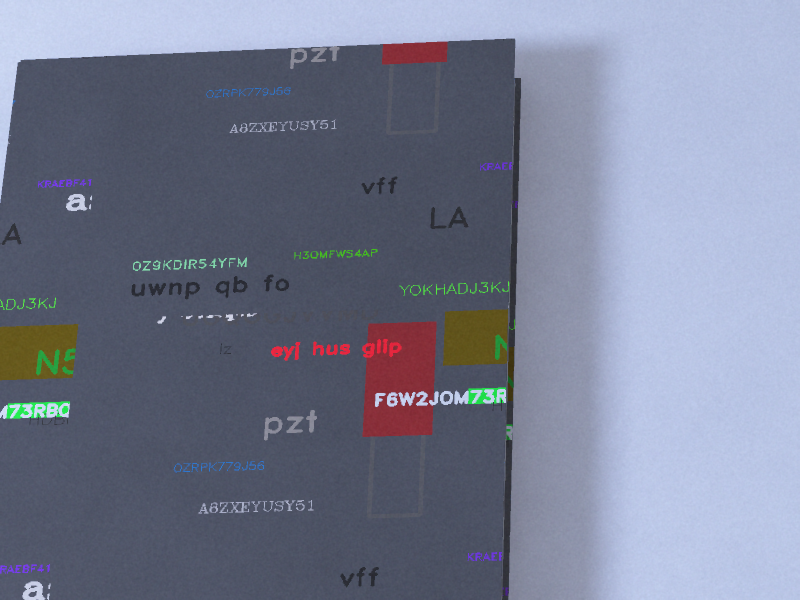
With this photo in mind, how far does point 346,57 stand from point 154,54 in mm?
54

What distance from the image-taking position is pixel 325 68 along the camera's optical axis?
979mm

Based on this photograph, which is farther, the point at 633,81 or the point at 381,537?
the point at 633,81

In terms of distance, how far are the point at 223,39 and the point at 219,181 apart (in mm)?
67

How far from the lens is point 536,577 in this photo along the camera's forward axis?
90.3 centimetres

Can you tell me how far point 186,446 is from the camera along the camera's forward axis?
0.915 meters

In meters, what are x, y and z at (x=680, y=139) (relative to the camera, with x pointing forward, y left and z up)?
(0.975, -0.076, 0.044)

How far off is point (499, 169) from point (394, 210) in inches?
1.19

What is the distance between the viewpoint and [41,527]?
906mm

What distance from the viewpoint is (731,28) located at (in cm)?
99.4

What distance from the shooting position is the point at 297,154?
3.162 feet

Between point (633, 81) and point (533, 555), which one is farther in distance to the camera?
point (633, 81)

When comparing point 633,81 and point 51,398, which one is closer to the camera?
point 51,398

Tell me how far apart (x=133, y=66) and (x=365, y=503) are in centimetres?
15.9

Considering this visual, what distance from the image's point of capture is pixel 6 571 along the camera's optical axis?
0.900 m

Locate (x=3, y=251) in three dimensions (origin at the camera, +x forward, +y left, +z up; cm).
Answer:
(95.7, 10.6, 1.3)

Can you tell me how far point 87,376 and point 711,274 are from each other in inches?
6.55

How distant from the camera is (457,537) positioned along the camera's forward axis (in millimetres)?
890

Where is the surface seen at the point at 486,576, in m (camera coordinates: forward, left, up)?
(0.883, -0.021, -0.068)

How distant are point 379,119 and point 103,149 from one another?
0.075 meters

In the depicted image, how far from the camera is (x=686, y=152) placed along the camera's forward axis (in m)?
0.972
